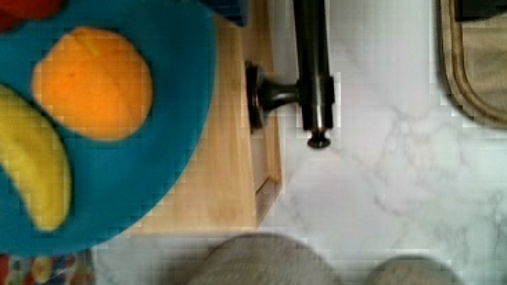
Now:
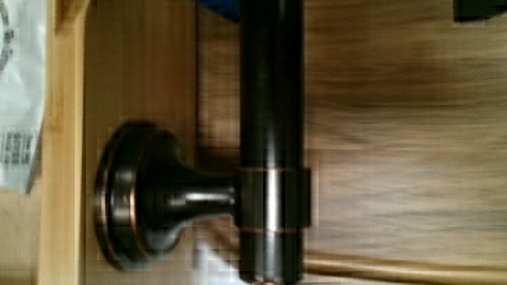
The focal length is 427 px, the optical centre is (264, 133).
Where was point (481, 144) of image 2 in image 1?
out of view
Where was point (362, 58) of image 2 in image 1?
out of view
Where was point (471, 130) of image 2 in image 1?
out of view
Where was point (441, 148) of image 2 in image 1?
out of view
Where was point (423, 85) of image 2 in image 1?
out of view
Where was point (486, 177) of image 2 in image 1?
out of view
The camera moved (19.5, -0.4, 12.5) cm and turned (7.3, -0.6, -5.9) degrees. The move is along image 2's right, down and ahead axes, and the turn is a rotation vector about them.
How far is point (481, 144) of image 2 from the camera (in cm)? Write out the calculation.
Match in image 1: out of view, so can't triangulate
Depth ≈ 18.8 cm
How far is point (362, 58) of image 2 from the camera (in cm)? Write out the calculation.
Match in image 1: out of view, so can't triangulate
Depth ≈ 20.0 cm
